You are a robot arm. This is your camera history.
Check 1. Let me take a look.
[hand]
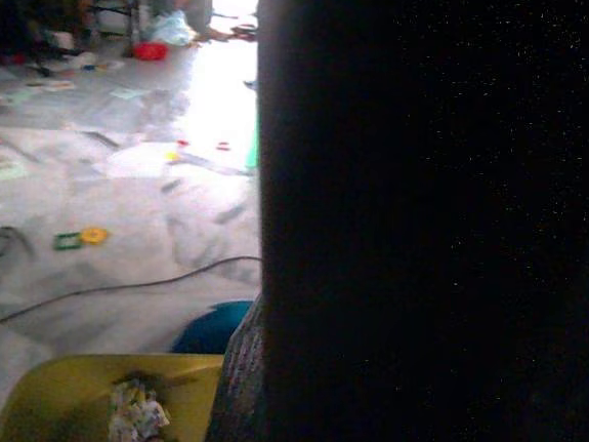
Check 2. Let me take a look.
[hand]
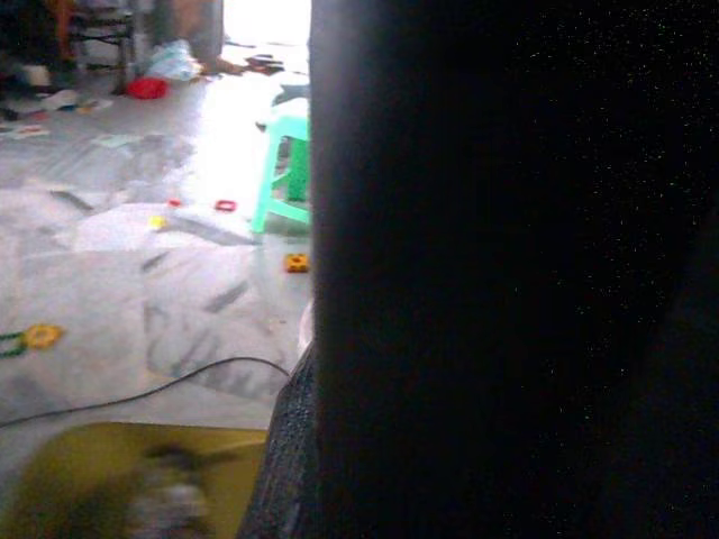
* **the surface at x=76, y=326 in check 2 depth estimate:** 1048 mm
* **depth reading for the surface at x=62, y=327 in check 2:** 1039 mm
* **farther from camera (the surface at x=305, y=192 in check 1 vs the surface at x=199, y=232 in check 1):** the surface at x=199, y=232 in check 1
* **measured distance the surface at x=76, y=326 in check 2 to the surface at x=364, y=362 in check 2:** 1193 mm
